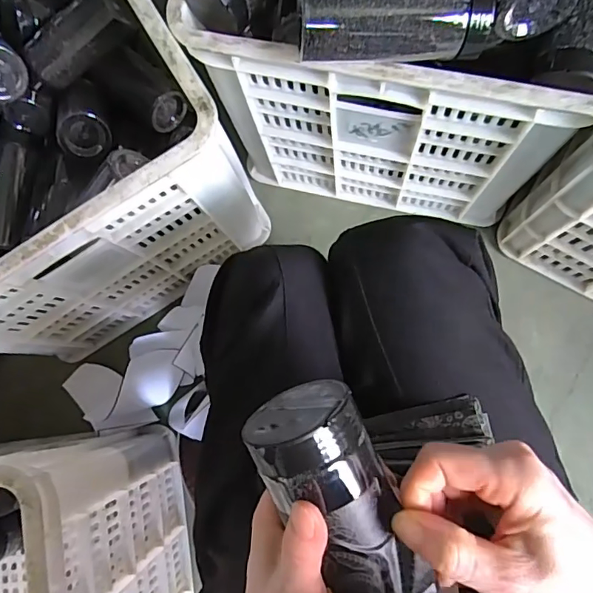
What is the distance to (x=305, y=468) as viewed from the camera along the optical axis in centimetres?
25.6

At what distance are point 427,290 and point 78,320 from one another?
0.50 meters

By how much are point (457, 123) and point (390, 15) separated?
156 mm

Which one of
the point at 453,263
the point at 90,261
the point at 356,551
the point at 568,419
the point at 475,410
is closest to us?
the point at 356,551

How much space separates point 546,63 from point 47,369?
879mm

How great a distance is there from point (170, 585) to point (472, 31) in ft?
2.39

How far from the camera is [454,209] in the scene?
0.75m

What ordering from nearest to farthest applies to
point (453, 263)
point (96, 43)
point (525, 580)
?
1. point (525, 580)
2. point (453, 263)
3. point (96, 43)

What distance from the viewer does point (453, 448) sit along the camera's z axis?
0.835 feet

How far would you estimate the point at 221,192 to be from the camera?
59.7 centimetres

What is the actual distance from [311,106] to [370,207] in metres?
0.27

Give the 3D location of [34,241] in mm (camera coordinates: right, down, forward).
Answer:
(-242, -50, 454)

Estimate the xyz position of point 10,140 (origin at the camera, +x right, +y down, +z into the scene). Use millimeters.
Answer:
(-366, -200, 636)

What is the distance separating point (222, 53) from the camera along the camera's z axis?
0.47m

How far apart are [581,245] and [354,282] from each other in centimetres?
35.7

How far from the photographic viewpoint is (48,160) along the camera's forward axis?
2.126 ft

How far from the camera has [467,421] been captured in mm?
380

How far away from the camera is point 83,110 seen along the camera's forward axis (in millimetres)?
640

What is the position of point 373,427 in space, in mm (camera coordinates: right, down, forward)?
(64, 108, 403)

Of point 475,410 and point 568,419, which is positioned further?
point 568,419

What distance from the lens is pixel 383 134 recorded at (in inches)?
22.30

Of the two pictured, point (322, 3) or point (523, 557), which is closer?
point (523, 557)
